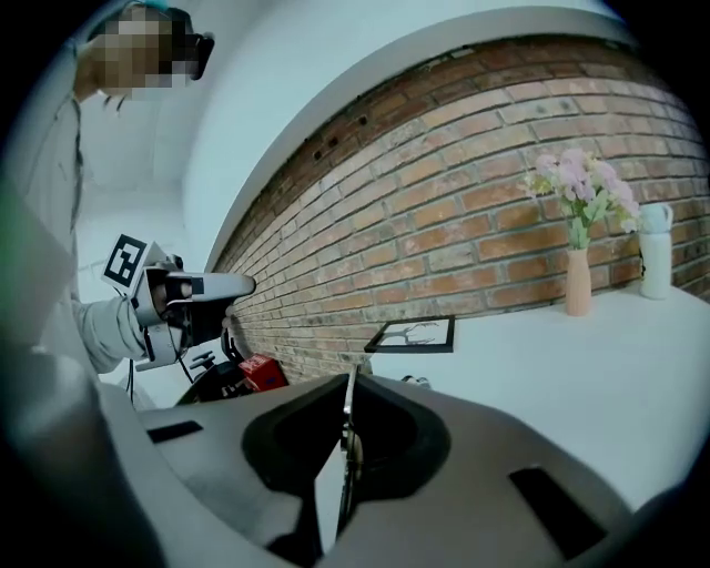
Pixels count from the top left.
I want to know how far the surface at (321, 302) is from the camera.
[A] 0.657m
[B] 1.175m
A

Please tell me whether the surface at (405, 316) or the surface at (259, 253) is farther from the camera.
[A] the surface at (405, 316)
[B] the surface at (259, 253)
B

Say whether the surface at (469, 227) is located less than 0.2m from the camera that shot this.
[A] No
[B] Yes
A

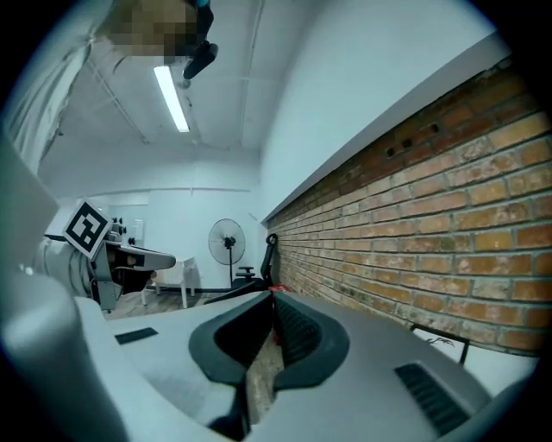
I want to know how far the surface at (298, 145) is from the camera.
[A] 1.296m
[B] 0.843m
B

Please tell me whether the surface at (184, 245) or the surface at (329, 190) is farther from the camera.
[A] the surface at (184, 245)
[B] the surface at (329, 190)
A

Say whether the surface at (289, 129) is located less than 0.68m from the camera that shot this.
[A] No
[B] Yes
A

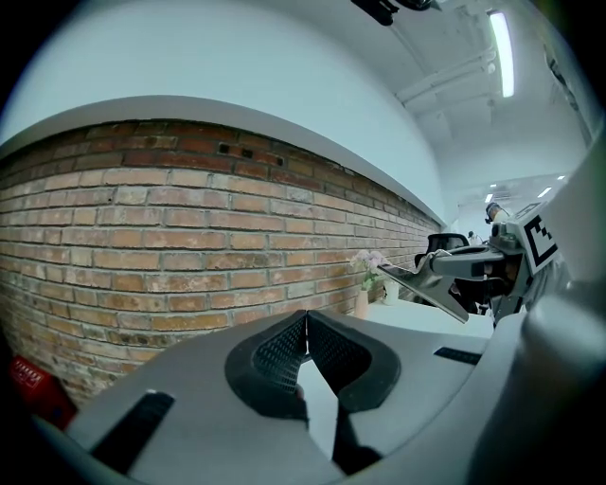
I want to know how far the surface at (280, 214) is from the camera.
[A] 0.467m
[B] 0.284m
A

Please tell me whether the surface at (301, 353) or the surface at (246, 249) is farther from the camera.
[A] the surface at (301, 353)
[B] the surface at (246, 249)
B

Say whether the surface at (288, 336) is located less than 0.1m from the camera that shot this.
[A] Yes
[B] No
A

